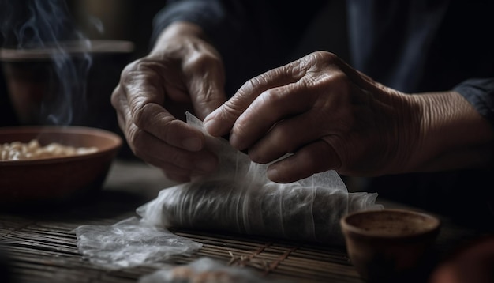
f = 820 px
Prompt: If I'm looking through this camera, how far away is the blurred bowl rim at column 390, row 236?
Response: 56.2 centimeters

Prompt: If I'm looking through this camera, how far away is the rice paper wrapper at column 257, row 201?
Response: 68.9 centimeters

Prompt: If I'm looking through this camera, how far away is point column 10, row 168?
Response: 74.3 centimeters

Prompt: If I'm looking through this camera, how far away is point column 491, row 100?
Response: 72.9 centimeters

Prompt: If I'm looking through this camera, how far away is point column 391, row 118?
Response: 68.9 centimeters

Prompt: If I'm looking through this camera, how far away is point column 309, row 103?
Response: 65.2 centimeters

